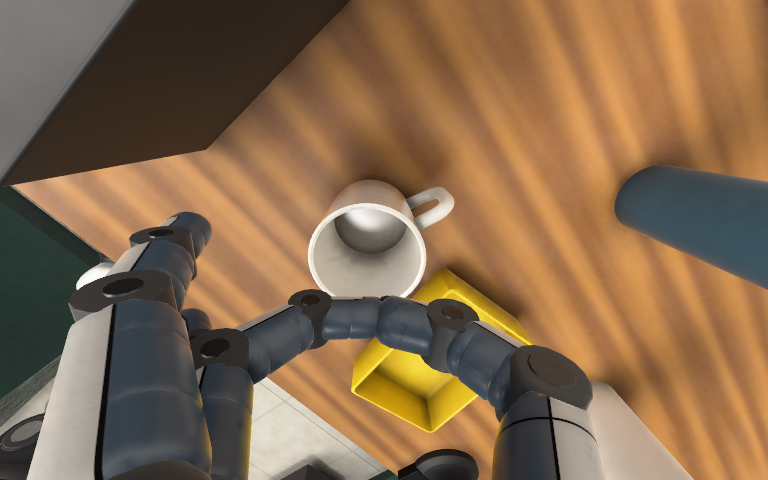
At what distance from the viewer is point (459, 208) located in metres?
0.312

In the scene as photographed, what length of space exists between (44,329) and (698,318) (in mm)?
1748

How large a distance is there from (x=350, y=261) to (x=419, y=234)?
0.343 feet

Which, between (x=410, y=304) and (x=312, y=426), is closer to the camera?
(x=410, y=304)

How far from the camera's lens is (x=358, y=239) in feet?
1.042

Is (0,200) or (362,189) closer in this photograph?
(362,189)

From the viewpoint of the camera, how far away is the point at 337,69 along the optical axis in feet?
0.855

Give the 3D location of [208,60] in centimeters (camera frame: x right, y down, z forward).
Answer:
(-9.9, -10.2, 16.5)

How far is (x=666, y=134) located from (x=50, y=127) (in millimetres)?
451

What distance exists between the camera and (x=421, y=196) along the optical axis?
10.85 inches

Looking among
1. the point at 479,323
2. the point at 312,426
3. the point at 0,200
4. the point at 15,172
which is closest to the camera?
the point at 479,323

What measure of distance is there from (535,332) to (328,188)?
316 millimetres

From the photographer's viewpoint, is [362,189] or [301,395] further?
[301,395]

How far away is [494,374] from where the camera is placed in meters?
0.089

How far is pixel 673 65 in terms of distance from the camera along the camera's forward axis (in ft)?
0.863

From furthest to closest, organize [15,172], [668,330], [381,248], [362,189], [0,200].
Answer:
[0,200] > [668,330] > [381,248] > [362,189] > [15,172]

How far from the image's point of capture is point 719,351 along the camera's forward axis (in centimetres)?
39.4

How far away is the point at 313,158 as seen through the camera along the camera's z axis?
0.952ft

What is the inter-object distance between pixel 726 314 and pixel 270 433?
85.24 inches

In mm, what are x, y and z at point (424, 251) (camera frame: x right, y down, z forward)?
(30, 9, 220)

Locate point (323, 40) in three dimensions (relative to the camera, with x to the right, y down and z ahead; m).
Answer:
(-0.052, -0.172, 0.252)

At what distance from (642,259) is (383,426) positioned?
0.411 metres

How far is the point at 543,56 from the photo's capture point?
259mm
